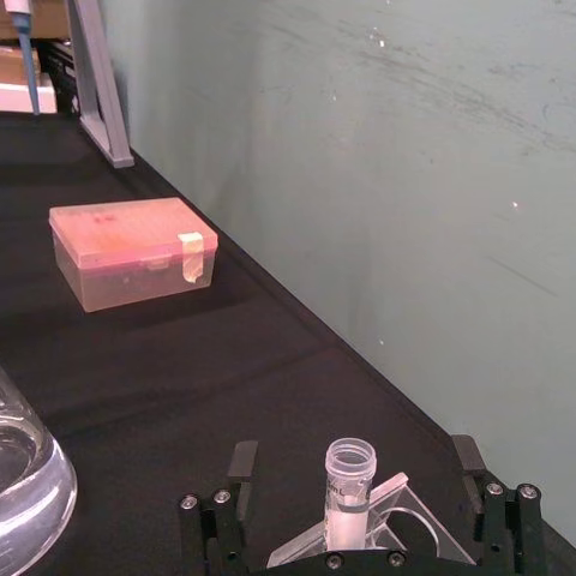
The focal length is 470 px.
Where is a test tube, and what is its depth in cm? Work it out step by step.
Pixel: (351, 456)
Endpoints: (327, 494), (369, 494)
Apparent size = 369 - 327 = 42 px
Real size: about 1.5 cm
Distance from the camera = focal length * real size / apparent size = 470 * 1.5 / 42 = 16.8 cm
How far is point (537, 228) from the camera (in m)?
0.631
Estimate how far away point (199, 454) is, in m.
0.299
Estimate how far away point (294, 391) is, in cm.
36.2
